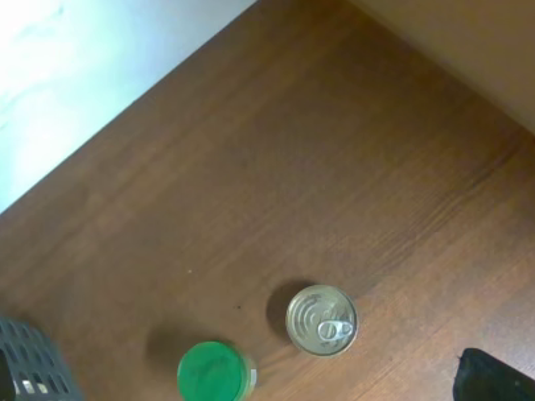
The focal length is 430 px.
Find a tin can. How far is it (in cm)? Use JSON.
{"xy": [321, 321], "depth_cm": 45.7}
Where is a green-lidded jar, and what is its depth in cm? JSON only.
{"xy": [215, 376], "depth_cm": 41.2}
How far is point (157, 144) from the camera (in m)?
0.608
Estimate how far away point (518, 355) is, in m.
0.436
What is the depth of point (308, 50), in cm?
60.5
